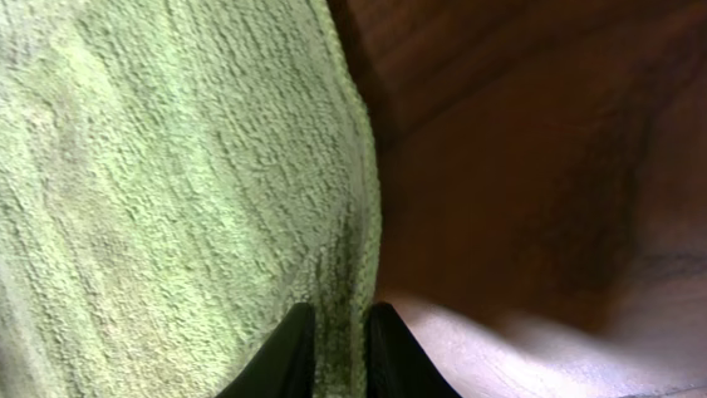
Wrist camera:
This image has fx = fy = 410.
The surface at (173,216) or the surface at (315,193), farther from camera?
surface at (173,216)
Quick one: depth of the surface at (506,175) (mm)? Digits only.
93
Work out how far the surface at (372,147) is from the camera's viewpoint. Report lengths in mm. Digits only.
102
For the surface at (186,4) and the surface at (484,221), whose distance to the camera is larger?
surface at (186,4)
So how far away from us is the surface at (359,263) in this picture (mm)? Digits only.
107
